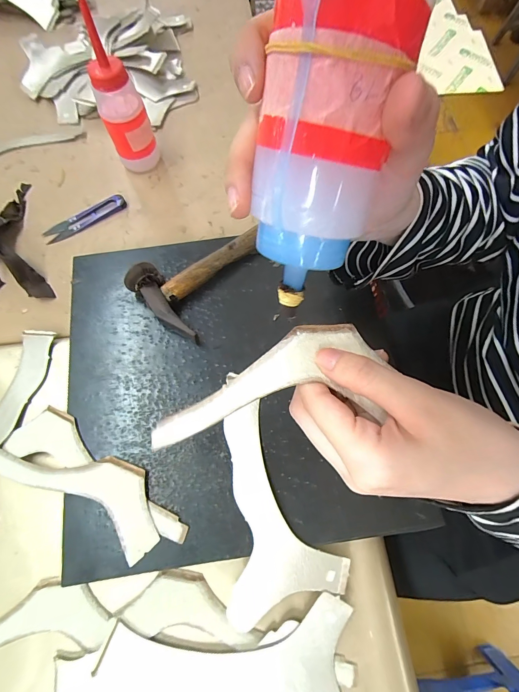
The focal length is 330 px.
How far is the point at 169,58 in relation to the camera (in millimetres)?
472

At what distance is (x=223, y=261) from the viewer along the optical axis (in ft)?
1.08

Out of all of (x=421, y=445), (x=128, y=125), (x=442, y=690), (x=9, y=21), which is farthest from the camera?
(x=442, y=690)

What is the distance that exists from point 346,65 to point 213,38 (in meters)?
0.58

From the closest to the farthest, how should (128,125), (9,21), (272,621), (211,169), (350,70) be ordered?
1. (350,70)
2. (272,621)
3. (128,125)
4. (211,169)
5. (9,21)

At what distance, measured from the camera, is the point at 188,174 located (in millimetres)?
414

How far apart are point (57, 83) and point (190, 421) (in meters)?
0.54

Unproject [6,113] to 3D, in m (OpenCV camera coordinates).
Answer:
(-0.346, -0.319, 0.453)

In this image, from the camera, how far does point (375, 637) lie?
25.9 centimetres

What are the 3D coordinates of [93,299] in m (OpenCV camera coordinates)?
(-0.166, -0.047, 0.332)

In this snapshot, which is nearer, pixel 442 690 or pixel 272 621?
pixel 272 621

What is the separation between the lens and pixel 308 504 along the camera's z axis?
27.0cm

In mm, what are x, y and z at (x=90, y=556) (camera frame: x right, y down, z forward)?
(-130, 162, 255)

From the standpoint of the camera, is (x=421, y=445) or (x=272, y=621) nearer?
(x=421, y=445)

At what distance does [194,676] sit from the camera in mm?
246

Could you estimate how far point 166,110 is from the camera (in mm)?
450

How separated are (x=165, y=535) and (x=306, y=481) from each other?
120mm

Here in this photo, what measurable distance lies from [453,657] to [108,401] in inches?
41.98

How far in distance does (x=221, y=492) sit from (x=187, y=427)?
10.1cm

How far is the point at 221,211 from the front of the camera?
400 millimetres

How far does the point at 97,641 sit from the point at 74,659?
0.02m

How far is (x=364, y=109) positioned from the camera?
11.3 cm
